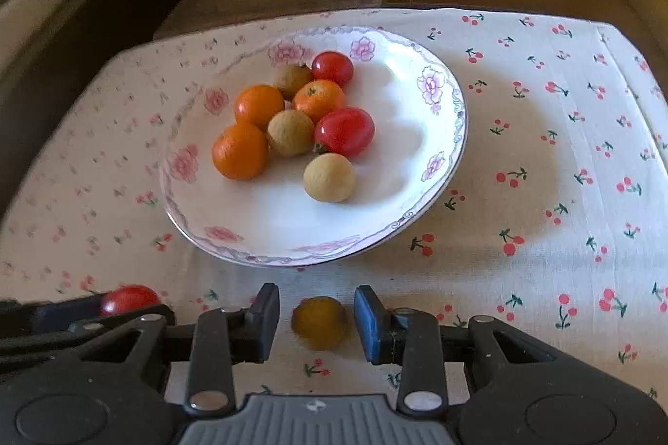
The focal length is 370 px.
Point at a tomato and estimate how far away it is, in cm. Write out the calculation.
Pixel: (345, 130)
Edges: (316, 126), (373, 136)
Size in the image = √((373 - 316)² + (136 - 126)²) = 58 px
True size ≈ 3.2 cm
Depth = focal length × true size / size in the image = 370 × 3.2 / 58 = 20.4 cm
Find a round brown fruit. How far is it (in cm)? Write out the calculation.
Pixel: (291, 130)
Edges: (266, 133), (314, 133)
Size in the image = 314 - 266 = 48 px
True size ≈ 2.7 cm
Depth = focal length × true size / size in the image = 370 × 2.7 / 48 = 20.8 cm
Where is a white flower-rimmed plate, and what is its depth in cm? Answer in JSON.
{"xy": [264, 220], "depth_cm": 20.4}
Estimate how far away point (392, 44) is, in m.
0.22
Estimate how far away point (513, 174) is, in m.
0.19
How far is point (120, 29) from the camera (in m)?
0.43
